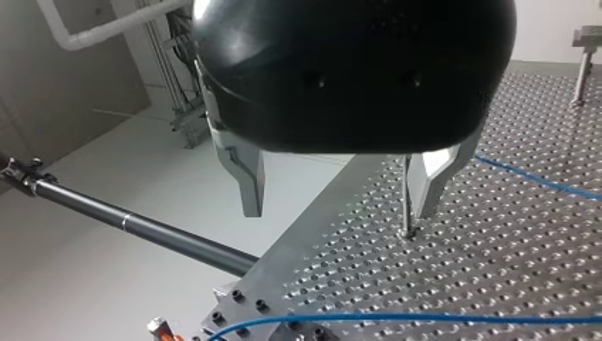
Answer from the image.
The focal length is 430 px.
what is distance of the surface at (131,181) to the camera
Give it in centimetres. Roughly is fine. Looks like 214 centimetres.
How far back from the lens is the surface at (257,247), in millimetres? Roughly 1590 millimetres from the viewpoint.
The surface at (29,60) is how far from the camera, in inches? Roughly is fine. Roughly 90 inches from the viewpoint.
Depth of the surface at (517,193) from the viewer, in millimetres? Estimated at 506 millimetres.
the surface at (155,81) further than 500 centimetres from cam nope
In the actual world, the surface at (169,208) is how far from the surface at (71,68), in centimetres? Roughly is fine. Looks like 121 centimetres.
